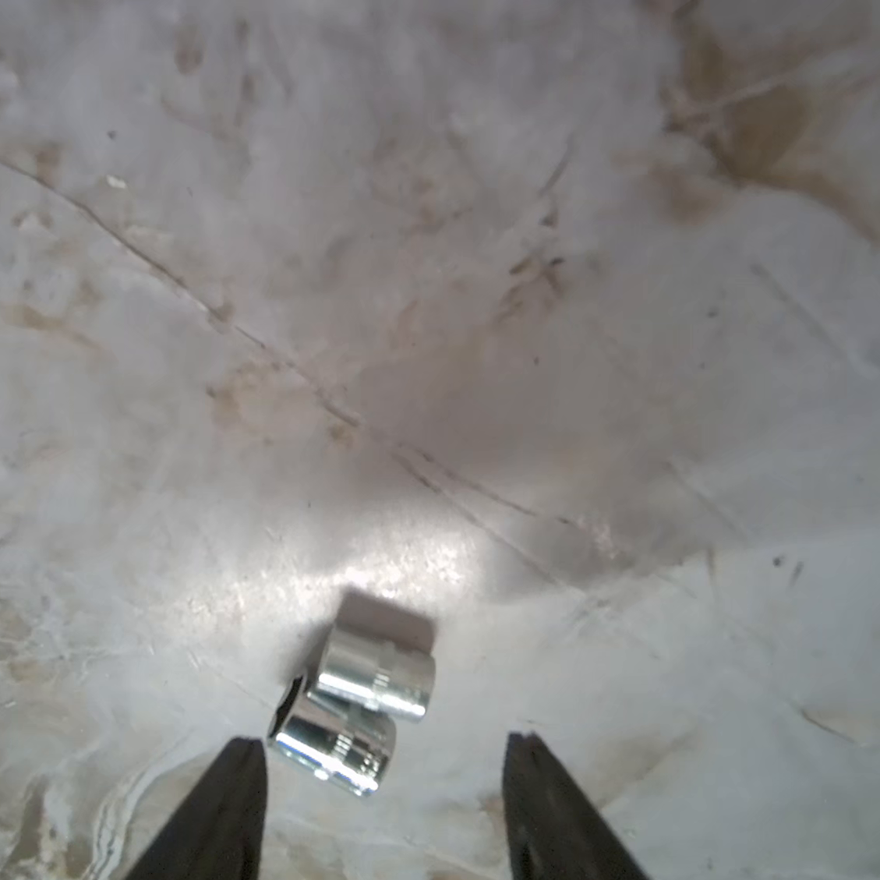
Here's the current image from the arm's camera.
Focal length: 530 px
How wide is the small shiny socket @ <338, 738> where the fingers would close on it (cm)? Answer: 1.7 cm.
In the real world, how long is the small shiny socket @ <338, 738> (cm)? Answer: 2.7 cm.
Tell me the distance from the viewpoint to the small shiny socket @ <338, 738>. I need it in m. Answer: 0.116 m.
